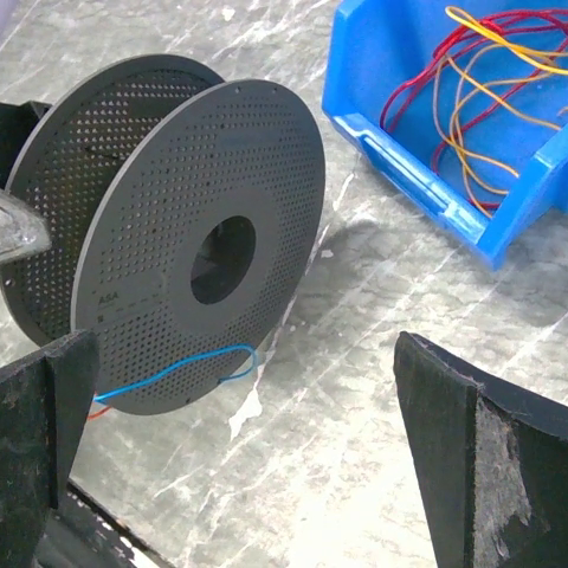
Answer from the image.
Output the position of the perforated disc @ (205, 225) minus the position of the fingertips, along camera axes x right, y up, z backward, in mm. -> (-25, 47, -114)
